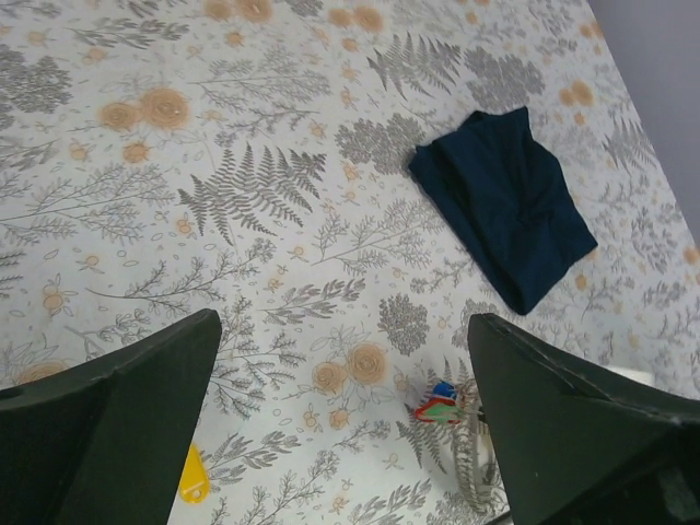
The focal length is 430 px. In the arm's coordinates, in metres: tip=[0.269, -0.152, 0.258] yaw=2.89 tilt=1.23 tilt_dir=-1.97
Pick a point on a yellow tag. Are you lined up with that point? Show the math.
Yellow tag: at (195, 486)
Where the gripper would land if lowered vertically: (236, 374)
Gap right in the image ≈ -0.025 m
Gap up in the image ≈ -0.087 m
Image right, in the arm's axes = (cos(yaw), sin(yaw)) = (cos(2.89), sin(2.89)) = (-0.969, 0.249)
Image up, in the arm's axes = (-sin(yaw), cos(yaw)) = (-0.249, -0.969)
Move = gap right * image right + gap up * image up = -0.025 * (-0.969, 0.249) + (-0.087) * (-0.249, -0.969) = (0.046, 0.078) m
Target = tip + move = (0.269, -0.152) + (0.046, 0.078) = (0.315, -0.074) m
Distance to move = sqrt(0.046^2 + 0.078^2) = 0.091 m
Lined up (within 0.02 m)? 0.091 >= 0.02, so no
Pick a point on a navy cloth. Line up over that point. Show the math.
Navy cloth: at (492, 181)
Where the gripper would land if lowered vertically: (236, 374)
Gap right in the image ≈ 0.265 m
Gap up in the image ≈ 0.224 m
Image right, in the arm's axes = (cos(yaw), sin(yaw)) = (cos(2.89), sin(2.89)) = (-0.969, 0.249)
Image up, in the arm's axes = (-sin(yaw), cos(yaw)) = (-0.249, -0.969)
Move = gap right * image right + gap up * image up = 0.265 * (-0.969, 0.249) + 0.224 * (-0.249, -0.969) = (-0.313, -0.151) m
Target = tip + move = (0.269, -0.152) + (-0.313, -0.151) = (-0.044, -0.303) m
Distance to move = sqrt((-0.313)^2 + (-0.151)^2) = 0.348 m
Lined up before moving (within 0.02 m)? 0.348 >= 0.02, so no
